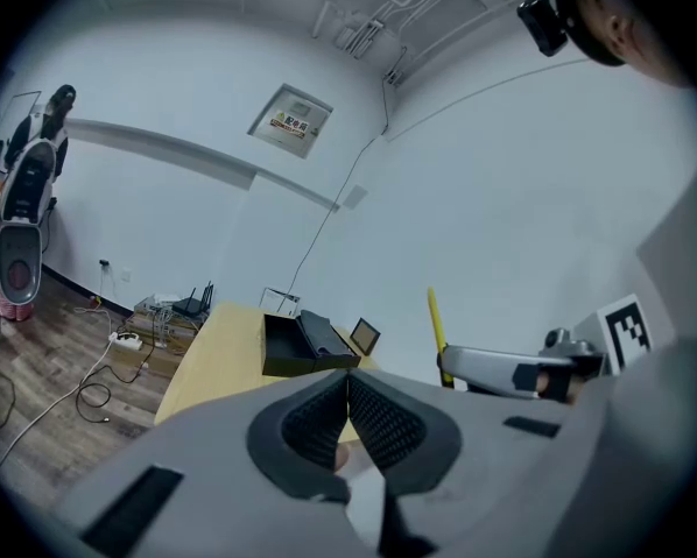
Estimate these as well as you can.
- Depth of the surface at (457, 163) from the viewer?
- Depth: 59.9 centimetres.
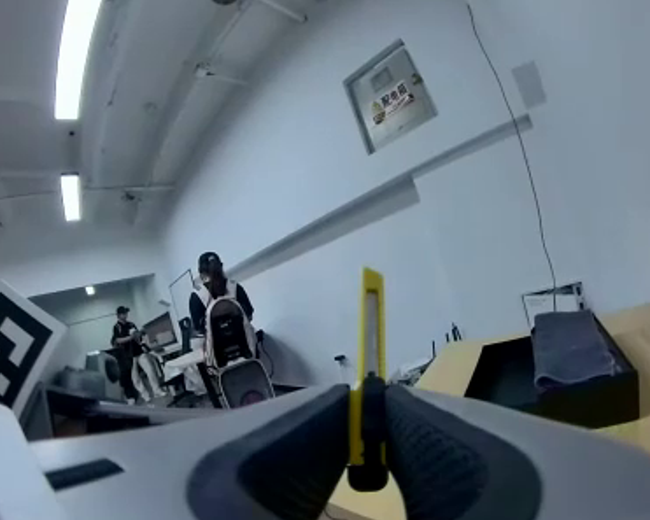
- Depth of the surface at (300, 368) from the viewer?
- Depth: 253.1 centimetres.
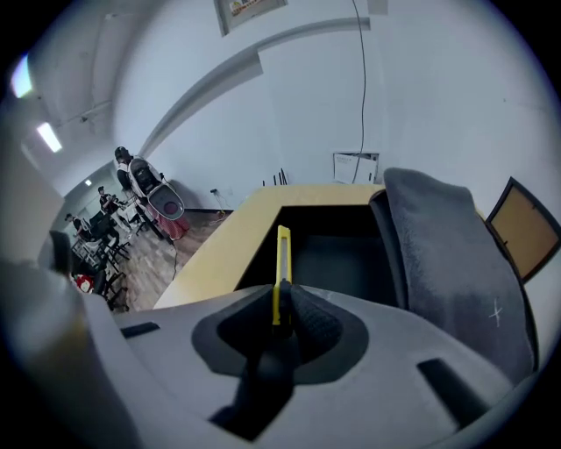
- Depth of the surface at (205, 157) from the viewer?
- Depth: 129.7 centimetres.
